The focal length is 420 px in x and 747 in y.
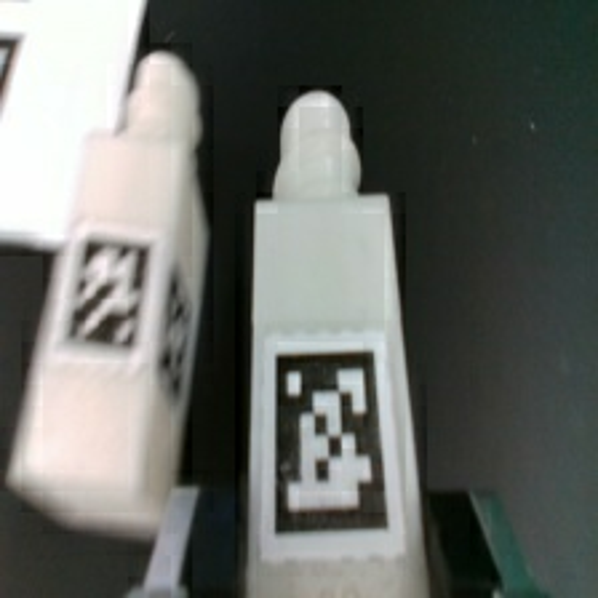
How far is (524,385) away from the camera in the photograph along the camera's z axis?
0.458ft

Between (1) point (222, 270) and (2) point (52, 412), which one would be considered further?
(1) point (222, 270)

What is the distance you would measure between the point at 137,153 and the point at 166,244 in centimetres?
2.1

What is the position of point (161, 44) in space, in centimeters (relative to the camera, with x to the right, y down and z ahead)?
(-6.0, -5.9, 17.9)

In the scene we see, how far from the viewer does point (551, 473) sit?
0.132 meters

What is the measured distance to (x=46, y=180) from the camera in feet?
0.528

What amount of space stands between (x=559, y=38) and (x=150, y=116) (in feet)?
0.544

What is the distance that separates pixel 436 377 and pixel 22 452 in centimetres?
11.8

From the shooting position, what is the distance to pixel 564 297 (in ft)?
0.485

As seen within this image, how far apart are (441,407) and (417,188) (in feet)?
0.158

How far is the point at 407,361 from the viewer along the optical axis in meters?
0.141

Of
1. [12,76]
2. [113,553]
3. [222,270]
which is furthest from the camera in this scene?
[12,76]

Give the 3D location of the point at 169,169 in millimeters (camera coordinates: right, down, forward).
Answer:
(-40, -21, 125)

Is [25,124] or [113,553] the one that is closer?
[113,553]

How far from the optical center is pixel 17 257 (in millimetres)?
152

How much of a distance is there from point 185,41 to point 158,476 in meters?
0.110

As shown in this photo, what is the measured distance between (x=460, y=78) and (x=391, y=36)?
0.030 metres

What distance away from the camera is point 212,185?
0.523 feet

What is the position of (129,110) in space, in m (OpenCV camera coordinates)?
(-0.059, -0.035, 0.143)

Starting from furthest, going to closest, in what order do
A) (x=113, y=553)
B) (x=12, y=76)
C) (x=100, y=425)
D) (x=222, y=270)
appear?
(x=12, y=76) > (x=222, y=270) > (x=113, y=553) > (x=100, y=425)

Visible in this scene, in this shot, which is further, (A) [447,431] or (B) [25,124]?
(B) [25,124]

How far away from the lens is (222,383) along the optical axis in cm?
13.9

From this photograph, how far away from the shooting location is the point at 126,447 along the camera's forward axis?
0.338 feet
